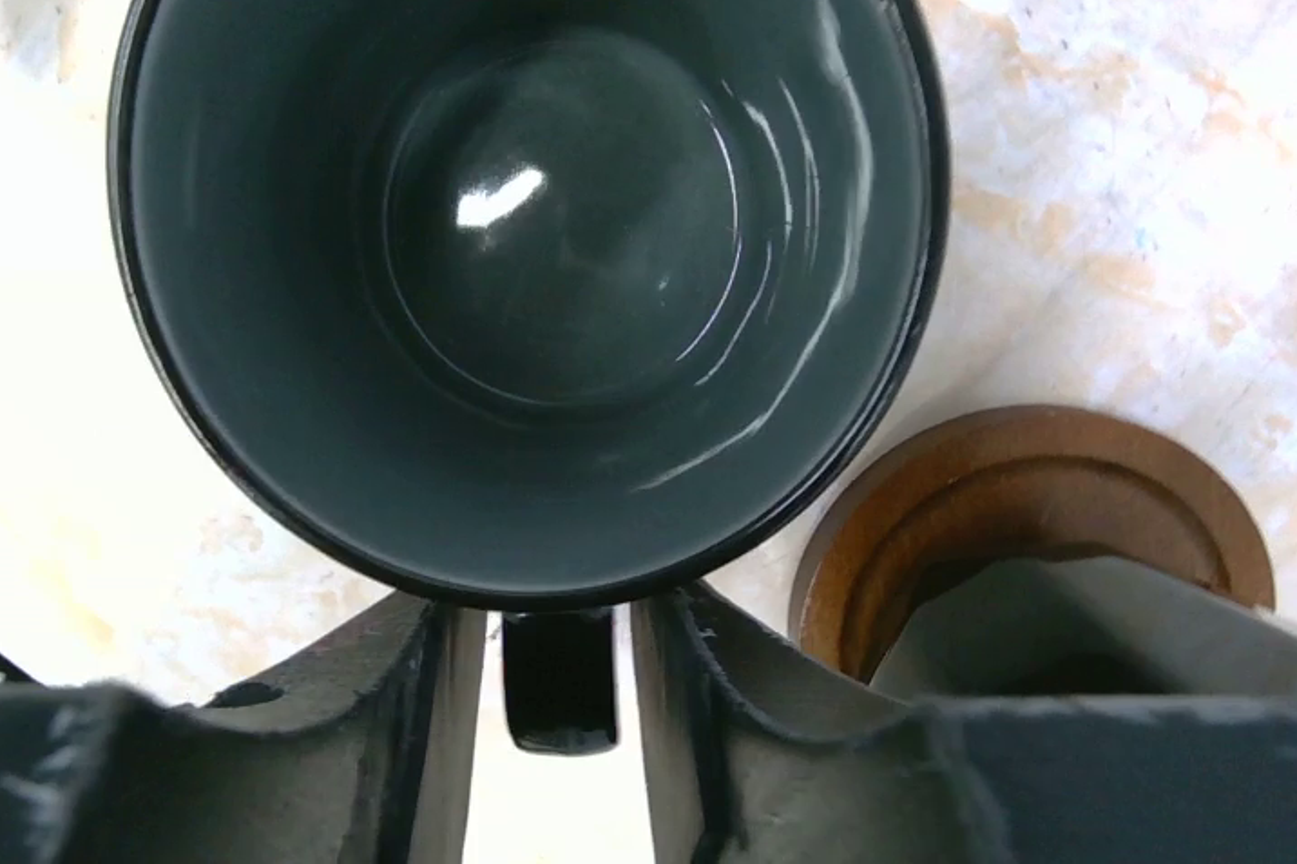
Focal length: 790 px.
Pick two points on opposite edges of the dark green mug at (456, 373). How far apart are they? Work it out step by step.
Real span ≈ 9.9 cm
Opposite edges: (160, 373), (903, 373)
Span in pixels = 903 - 160 = 743 px
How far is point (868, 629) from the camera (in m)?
0.18
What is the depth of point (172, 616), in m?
0.20
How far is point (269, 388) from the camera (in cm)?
11.5
